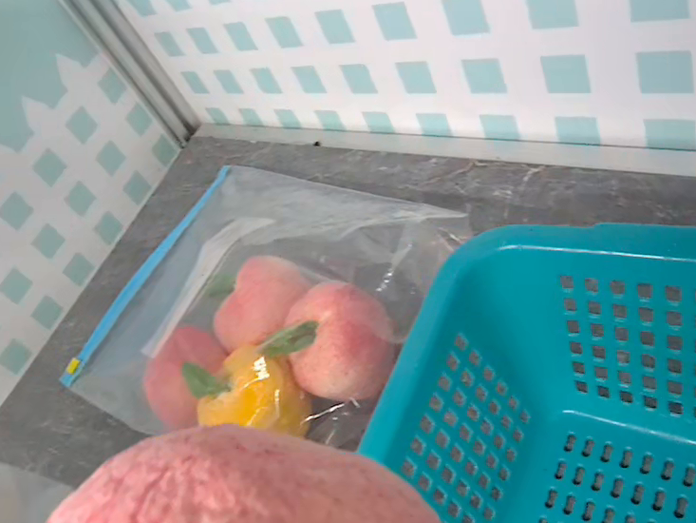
Prompt: if the fingers only open to 10 cm, is the red peach seen at x=342, y=368 too wide for them?
Response: no

Prompt: The basket seen at x=659, y=399 is the destination. Which way should the red peach seen at x=342, y=368 be pushed: left or right?
Response: right

